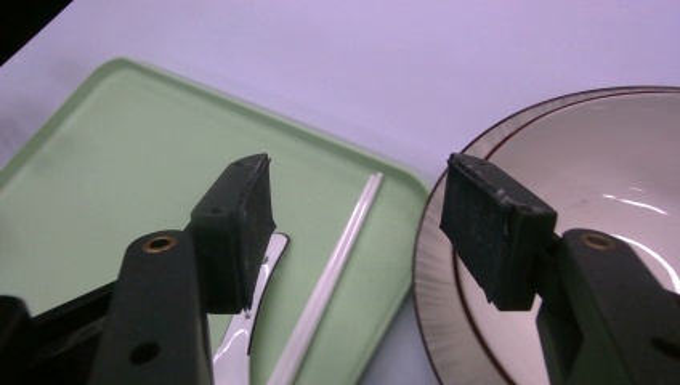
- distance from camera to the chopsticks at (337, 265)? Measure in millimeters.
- 193 millimeters
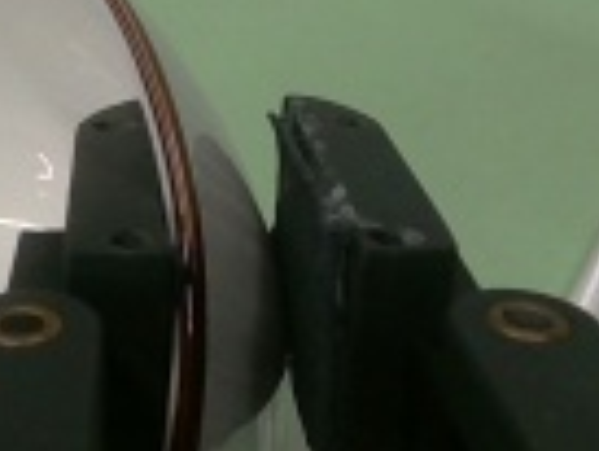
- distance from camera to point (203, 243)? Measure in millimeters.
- 86 millimeters
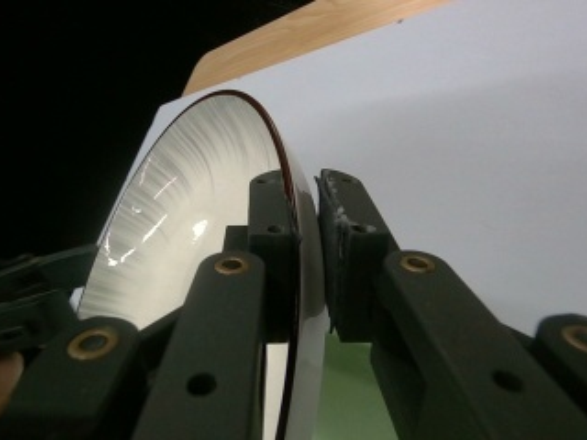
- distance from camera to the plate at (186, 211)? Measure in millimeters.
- 191 millimeters
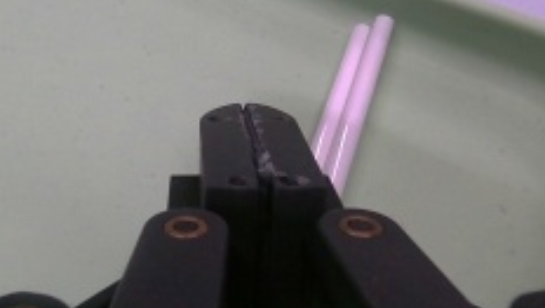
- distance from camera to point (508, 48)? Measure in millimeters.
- 105 millimeters
